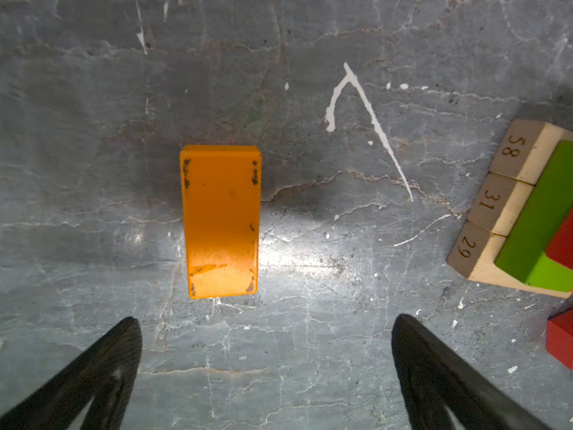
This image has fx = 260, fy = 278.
If the robot must leave behind whichever item appears nearer the top of the photo, which of the orange block near x=220, y=170 or the red block near x=570, y=342 does it take? Answer: the red block
Suppose the orange block near x=220, y=170 leans over sideways onto the green block near x=551, y=197. Which side of the orange block near x=220, y=170 should be propped, right or left, camera's view? Answer: right
If the picture were flipped upside down, would the green block near x=551, y=197 be below the red block near x=570, y=342? Answer: yes
Does nudging the red block near x=570, y=342 toward the left edge of the picture mean closing in on the orange block near x=220, y=170 sideways? Answer: yes
If a function returns true when its first argument is farther from the camera, does `check(the orange block near x=220, y=170, the red block near x=570, y=342)` return true? Answer: no
